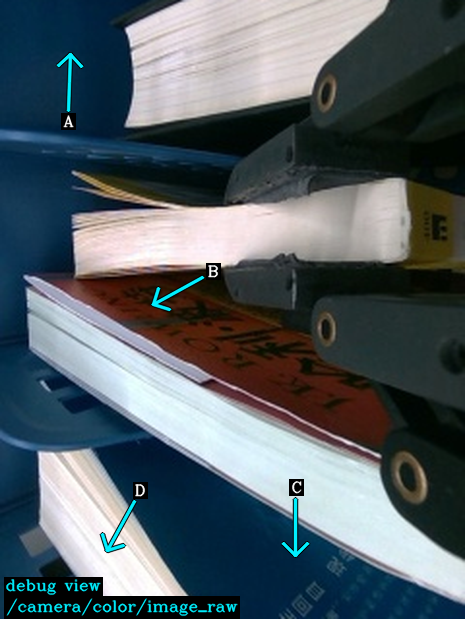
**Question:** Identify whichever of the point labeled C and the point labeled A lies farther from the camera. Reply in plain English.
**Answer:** The point labeled A is more distant.

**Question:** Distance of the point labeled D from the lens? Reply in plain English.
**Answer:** It's 150 millimetres away.

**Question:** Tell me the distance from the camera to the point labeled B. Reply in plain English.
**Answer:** 144 millimetres.

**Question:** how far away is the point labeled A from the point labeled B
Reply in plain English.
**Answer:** About 115 millimetres.

